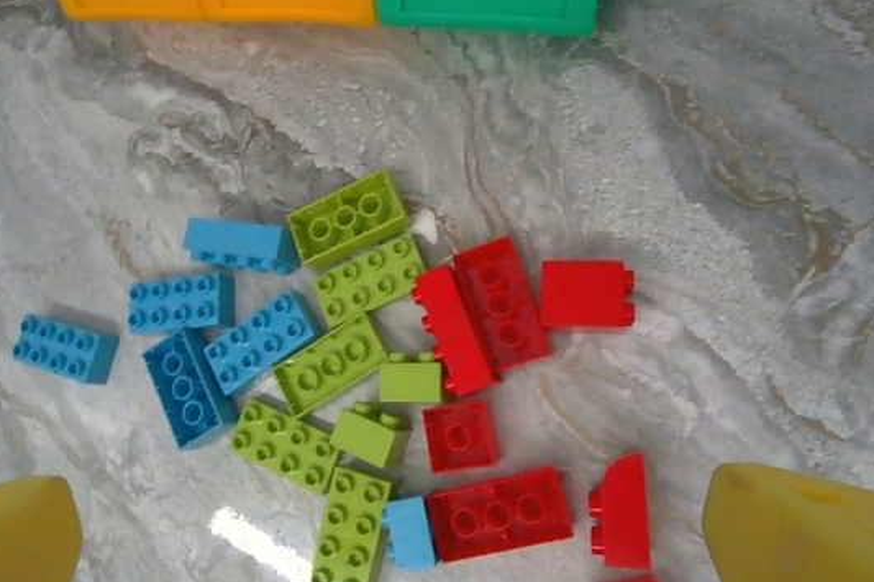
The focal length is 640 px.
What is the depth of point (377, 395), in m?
0.353
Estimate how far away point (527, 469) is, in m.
0.323
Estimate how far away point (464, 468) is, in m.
0.311
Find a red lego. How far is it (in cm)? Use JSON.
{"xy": [510, 512], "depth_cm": 30.1}
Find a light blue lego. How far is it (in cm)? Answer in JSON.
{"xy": [281, 327], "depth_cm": 36.1}
